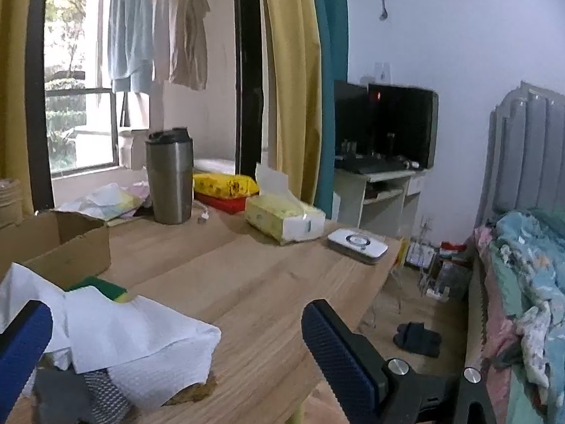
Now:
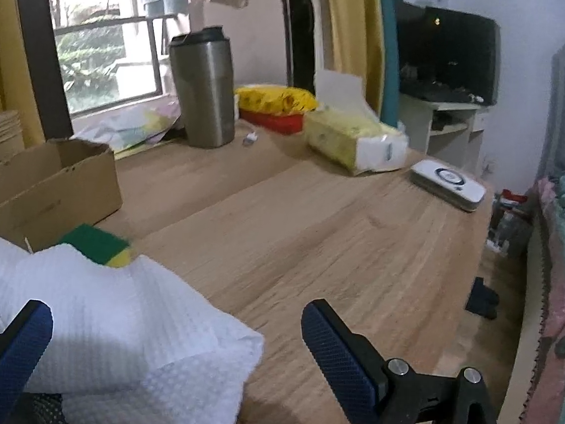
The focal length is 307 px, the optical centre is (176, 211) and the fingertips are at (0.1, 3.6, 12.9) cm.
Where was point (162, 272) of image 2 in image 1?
[155, 303]
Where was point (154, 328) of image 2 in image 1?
[157, 329]
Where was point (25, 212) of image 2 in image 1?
[52, 263]
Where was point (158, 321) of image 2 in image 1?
[159, 326]
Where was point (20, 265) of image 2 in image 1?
[67, 298]
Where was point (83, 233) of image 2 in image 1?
[93, 281]
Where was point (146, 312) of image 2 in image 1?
[149, 322]
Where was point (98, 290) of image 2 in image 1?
[120, 312]
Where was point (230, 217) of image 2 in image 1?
[192, 274]
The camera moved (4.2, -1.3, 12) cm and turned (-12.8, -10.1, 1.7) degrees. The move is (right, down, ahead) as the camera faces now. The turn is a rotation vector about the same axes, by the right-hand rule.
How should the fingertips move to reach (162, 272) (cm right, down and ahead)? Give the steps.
Match in image 1: (155, 303)
Lens distortion: small
Without the rotation = (155, 303) rotated by (12.8, 10.1, -1.7) degrees = (211, 232)
Disparity in x = 211 - 162 = 49 px
Pixels from centre = 211 - 176 = 35 px
Depth = (focal length × move right - pixels from centre × move ahead) / disparity = (307 × 4.2 - 35 × 12) / 49 = (1289.4 - 420) / 49 = 869.4 / 49 = 17.7 cm
Right of the camera = (x - centre x) × depth / focal length = (162 - 176) × 17.7 / 307 = -0.8 cm
Down from the camera = (y - centre y) × depth / focal length = (272 - 211) × 17.7 / 307 = 3.5 cm
Offset = (right, down, depth) - fingertips = (-0.8, 3.5, 17.7) - (0.1, 3.6, 12.9) = (-0.9, -0.1, 4.8) cm
Would the fingertips close on that exact spot? no
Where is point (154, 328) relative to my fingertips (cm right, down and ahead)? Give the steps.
Match in image 1: (157, 329)
Lens distortion: small
Without the rotation = (157, 329) rotated by (12.8, 10.1, -1.7) degrees = (213, 255)
Disparity in y = 255 - 328 = -73 px
Pixels from centre = 255 - 211 = 44 px
Depth = (focal length × move down - pixels from centre × move ahead) / disparity = (307 × (-1.3) - 44 × 12) / (-73) = (-399.1 - 528) / (-73) = -927.1 / (-73) = 12.7 cm
Right of the camera ≈ -1.0 cm
Down from the camera ≈ 5.1 cm
Offset = (right, down, depth) - fingertips = (-1.0, 5.1, 12.7) - (0.1, 3.6, 12.9) = (-1.1, 1.5, -0.2) cm
Would the fingertips close on that exact spot? maybe
